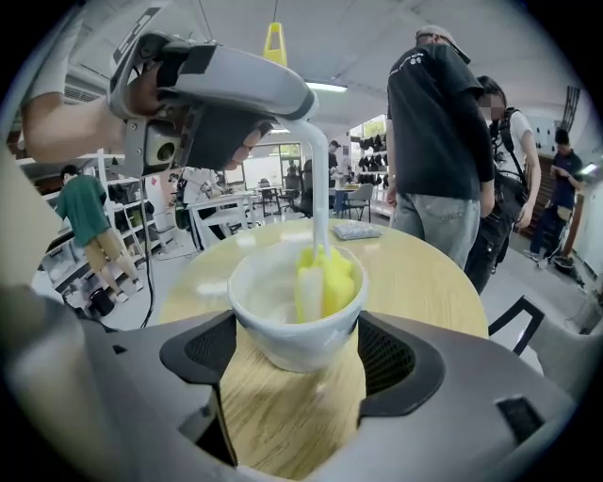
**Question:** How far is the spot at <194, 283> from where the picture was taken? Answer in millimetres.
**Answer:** That's 225 millimetres.

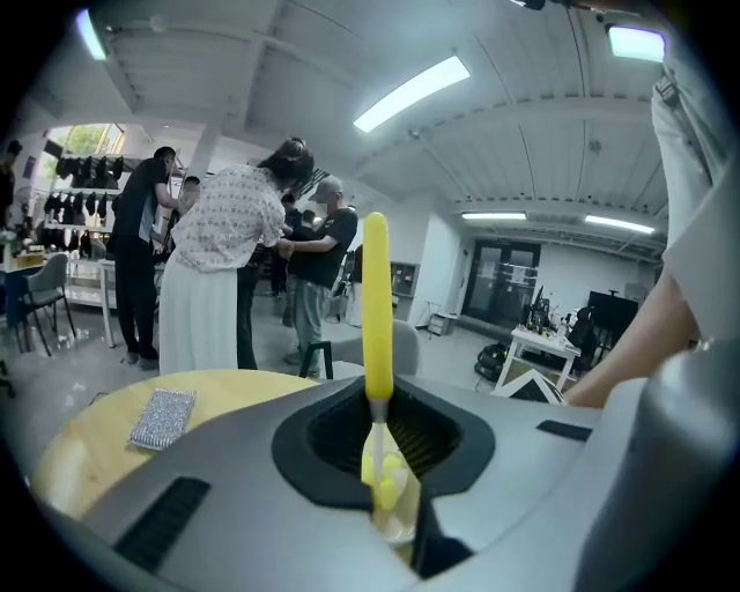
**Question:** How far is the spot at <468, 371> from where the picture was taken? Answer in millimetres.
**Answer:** That's 2064 millimetres.

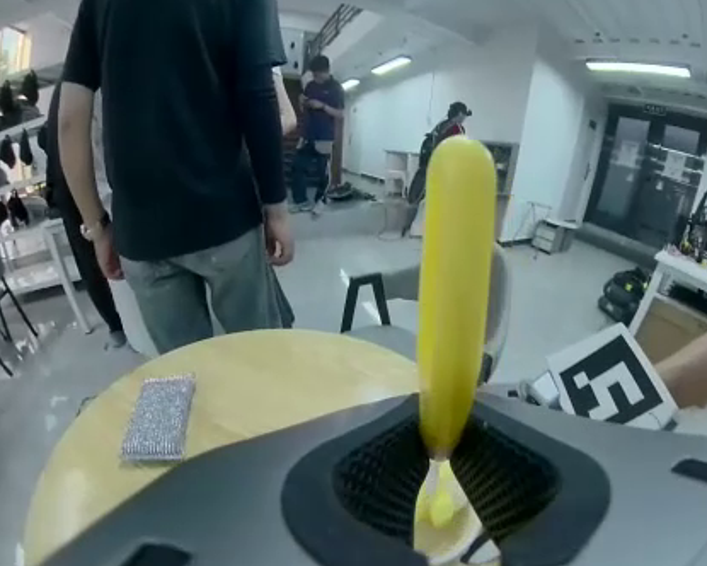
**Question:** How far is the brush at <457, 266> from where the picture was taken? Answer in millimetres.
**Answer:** That's 74 millimetres.

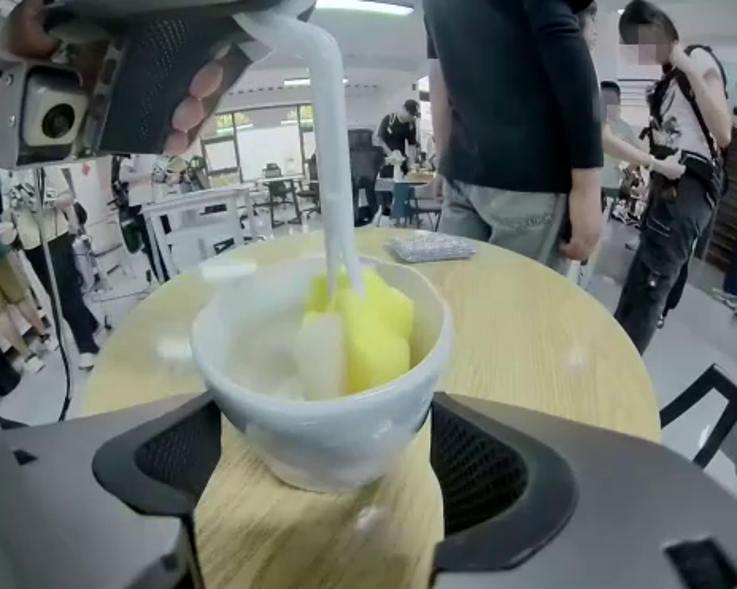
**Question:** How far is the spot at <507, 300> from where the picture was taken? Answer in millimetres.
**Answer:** That's 261 millimetres.

